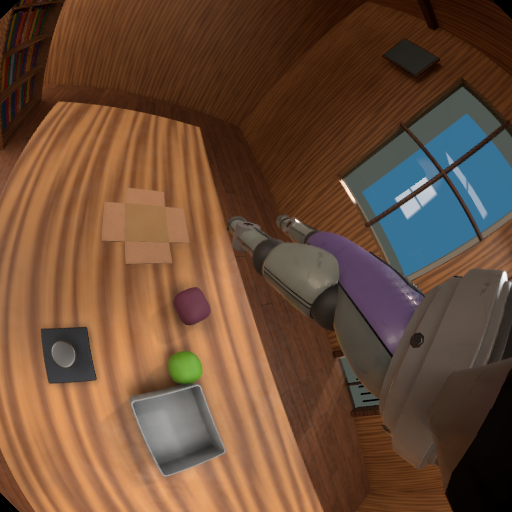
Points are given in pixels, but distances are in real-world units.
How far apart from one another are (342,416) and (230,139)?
149.36 inches

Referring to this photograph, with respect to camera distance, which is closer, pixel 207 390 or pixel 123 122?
pixel 207 390

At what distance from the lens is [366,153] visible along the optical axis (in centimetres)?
170.3

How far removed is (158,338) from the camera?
33.1 cm

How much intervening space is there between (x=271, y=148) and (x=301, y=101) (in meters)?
0.80

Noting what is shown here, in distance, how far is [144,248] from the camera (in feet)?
1.28

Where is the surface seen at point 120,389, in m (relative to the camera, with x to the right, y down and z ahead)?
(-0.221, 0.218, 0.244)

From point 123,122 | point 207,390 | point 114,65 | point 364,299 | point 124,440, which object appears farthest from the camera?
point 114,65

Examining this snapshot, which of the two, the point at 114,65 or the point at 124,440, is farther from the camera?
the point at 114,65

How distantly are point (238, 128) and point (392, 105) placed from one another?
2.52 m

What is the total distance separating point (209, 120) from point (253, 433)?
11.452 ft

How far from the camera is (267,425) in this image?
1.169 ft

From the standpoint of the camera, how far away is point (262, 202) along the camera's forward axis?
2427mm

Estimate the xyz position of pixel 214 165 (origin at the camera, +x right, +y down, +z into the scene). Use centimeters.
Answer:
(-47.3, -103.1, 221.3)

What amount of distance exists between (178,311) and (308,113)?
2.72 meters

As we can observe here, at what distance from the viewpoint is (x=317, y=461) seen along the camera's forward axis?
117.4 cm

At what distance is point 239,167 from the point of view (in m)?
2.51

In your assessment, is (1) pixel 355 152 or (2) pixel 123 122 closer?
(2) pixel 123 122

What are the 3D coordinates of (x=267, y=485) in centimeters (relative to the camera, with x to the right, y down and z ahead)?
(2.5, 50.9, 26.4)

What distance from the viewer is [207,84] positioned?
7.479 feet

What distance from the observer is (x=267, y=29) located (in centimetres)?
162.3

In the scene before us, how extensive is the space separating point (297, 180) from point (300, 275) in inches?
97.20

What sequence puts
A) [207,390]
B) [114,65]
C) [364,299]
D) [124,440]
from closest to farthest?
[364,299], [124,440], [207,390], [114,65]
